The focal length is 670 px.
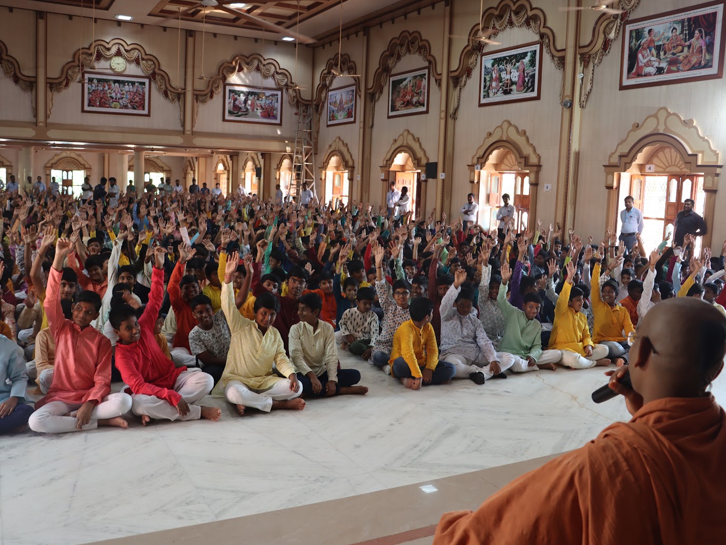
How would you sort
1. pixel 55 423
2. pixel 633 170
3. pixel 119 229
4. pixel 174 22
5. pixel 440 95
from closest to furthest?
pixel 55 423 → pixel 119 229 → pixel 633 170 → pixel 440 95 → pixel 174 22

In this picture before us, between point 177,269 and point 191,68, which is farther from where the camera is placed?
point 191,68

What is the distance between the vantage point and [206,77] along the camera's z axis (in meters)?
19.0

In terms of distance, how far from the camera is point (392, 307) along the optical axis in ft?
17.6

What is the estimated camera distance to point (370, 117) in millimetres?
17819

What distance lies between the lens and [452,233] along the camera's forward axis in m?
9.92

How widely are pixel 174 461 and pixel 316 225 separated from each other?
6.79m

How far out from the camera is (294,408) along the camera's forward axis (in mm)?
4376

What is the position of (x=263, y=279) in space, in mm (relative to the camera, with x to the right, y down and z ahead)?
(-859, 61, 5762)

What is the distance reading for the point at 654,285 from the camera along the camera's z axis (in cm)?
625

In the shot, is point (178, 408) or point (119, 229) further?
point (119, 229)

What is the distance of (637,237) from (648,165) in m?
2.30

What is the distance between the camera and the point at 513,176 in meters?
14.0

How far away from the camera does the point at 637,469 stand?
3.47ft

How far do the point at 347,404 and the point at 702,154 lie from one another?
25.6 feet

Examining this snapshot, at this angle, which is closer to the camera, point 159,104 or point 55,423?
point 55,423

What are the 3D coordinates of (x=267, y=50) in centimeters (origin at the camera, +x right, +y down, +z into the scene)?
(-282, -654, 1970)

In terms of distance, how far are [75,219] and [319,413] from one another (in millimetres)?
3710

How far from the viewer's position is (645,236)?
37.2 feet

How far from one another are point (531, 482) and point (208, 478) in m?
2.45

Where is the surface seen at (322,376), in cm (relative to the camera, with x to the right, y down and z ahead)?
(-29, 74, 476)

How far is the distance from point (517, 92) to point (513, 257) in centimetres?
630

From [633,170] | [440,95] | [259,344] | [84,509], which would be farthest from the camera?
[440,95]
